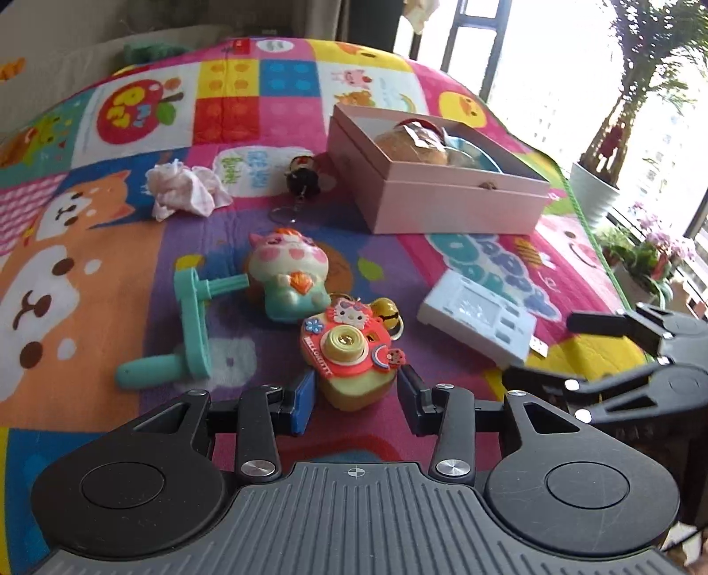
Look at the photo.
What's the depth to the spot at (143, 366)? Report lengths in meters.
roughly 0.142 meters
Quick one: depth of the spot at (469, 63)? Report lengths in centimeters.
roughly 236.2 centimeters
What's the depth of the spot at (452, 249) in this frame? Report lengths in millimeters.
roughly 287 millimeters
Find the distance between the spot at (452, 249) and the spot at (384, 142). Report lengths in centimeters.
roughly 11.8 centimeters
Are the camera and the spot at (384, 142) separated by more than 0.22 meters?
yes
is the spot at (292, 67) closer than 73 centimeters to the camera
yes
